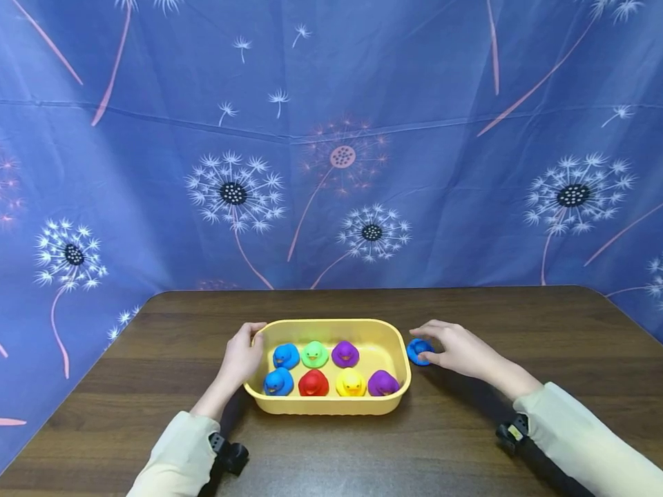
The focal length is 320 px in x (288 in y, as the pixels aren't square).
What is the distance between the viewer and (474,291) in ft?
2.409

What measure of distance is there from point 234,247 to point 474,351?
1.588 feet

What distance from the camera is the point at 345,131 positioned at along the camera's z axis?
20.12 inches

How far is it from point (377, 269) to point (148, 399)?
496 millimetres

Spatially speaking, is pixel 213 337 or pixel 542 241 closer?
pixel 213 337

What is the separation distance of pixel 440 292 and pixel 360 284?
0.184m

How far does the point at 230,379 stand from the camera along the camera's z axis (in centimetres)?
42.5

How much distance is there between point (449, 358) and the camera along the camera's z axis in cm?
45.2

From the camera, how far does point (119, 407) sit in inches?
19.15

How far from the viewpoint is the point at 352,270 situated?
717mm

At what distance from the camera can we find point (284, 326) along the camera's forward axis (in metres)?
0.574

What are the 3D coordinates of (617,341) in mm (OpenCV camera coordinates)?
(522, 189, 603)

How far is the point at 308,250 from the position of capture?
0.673 metres

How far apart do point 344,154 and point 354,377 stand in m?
0.393

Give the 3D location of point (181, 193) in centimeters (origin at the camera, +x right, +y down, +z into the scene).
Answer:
(-27.7, -11.3, 58.4)

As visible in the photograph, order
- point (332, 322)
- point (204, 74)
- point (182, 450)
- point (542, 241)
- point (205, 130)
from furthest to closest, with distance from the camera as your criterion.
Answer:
point (542, 241), point (332, 322), point (205, 130), point (204, 74), point (182, 450)

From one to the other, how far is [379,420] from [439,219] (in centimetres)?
40.0

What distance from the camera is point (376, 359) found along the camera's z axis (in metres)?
0.554

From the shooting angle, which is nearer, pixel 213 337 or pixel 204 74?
pixel 204 74

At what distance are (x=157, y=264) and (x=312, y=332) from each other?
0.391 meters

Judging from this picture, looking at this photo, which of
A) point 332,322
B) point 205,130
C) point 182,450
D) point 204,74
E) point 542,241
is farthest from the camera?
point 542,241

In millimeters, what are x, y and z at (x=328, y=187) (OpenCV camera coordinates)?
(-7, -122, 576)
